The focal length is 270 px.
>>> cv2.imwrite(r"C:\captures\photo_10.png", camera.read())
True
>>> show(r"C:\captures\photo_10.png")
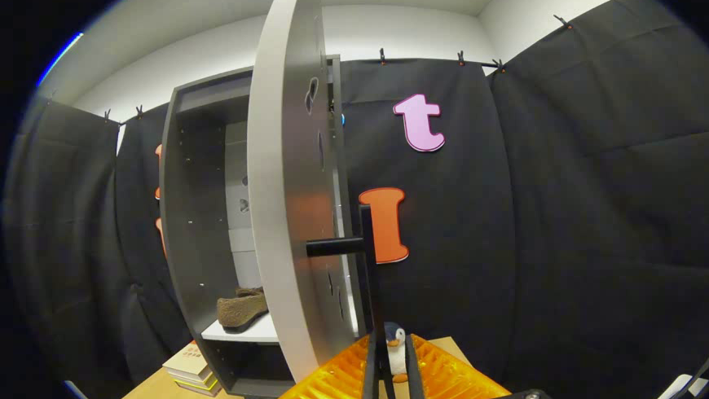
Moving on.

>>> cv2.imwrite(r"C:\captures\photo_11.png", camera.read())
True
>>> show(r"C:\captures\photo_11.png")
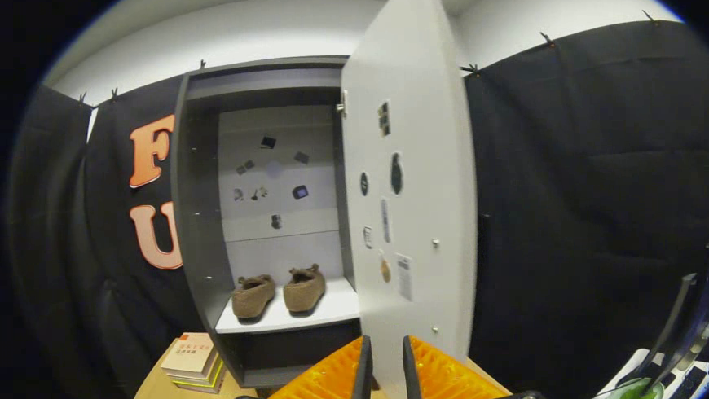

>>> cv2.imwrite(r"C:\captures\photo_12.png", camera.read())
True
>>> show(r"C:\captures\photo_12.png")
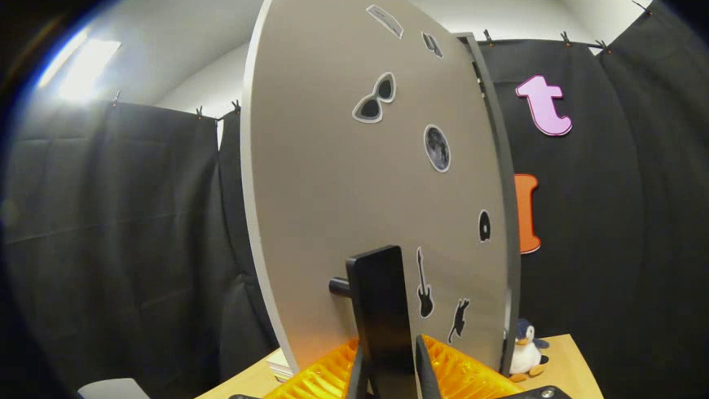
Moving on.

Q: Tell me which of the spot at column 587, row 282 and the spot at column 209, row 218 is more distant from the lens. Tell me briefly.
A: The spot at column 209, row 218 is more distant.
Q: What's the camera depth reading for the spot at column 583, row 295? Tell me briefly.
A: The camera is 65.7 centimetres from the spot at column 583, row 295.
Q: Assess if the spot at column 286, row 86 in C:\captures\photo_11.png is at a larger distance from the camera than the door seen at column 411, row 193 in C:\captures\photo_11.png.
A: yep
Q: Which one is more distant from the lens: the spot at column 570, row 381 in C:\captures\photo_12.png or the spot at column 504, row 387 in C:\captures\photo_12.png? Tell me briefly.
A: The spot at column 570, row 381 in C:\captures\photo_12.png, it's more distant.
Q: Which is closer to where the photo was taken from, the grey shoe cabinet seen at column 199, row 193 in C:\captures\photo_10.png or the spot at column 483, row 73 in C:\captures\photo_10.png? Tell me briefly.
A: The grey shoe cabinet seen at column 199, row 193 in C:\captures\photo_10.png is nearer.
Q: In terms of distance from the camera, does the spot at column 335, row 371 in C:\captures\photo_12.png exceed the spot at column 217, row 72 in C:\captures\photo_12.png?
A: nope
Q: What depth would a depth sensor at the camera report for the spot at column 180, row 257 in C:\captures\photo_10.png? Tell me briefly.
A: Looks like 46.4 centimetres.
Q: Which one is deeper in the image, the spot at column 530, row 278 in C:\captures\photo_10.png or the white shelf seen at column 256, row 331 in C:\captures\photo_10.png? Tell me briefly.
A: The spot at column 530, row 278 in C:\captures\photo_10.png.
